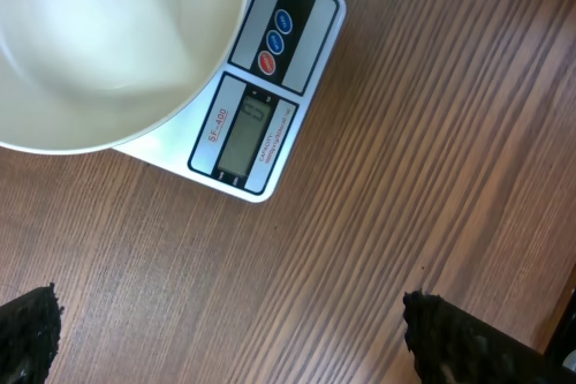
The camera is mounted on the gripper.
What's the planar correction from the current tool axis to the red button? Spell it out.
right two centimetres and up three centimetres
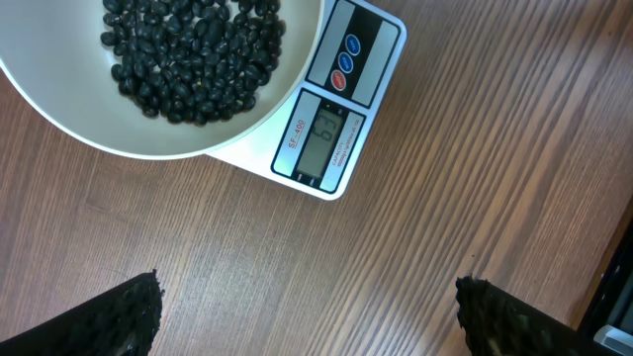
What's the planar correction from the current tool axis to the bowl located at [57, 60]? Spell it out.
left fifteen centimetres and up five centimetres
